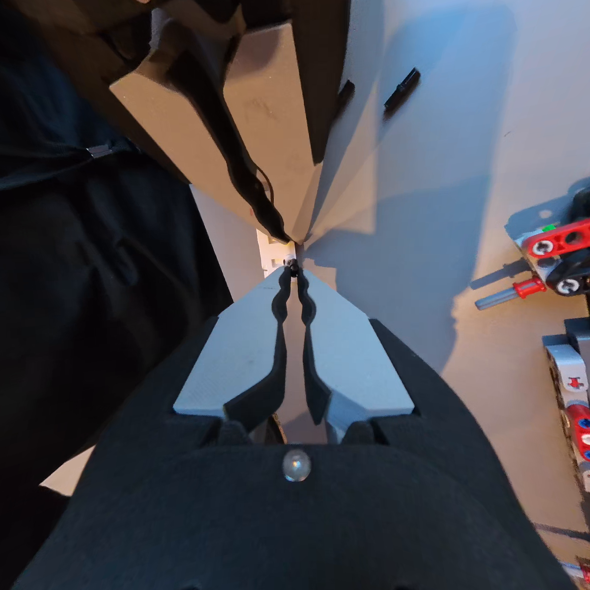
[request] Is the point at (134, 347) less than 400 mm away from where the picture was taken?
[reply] yes
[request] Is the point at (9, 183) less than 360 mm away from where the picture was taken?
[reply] yes
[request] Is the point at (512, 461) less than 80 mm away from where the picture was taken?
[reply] no
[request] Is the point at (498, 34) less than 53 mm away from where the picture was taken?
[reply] no
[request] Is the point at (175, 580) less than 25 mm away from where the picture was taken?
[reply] no
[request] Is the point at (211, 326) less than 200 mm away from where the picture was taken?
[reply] yes
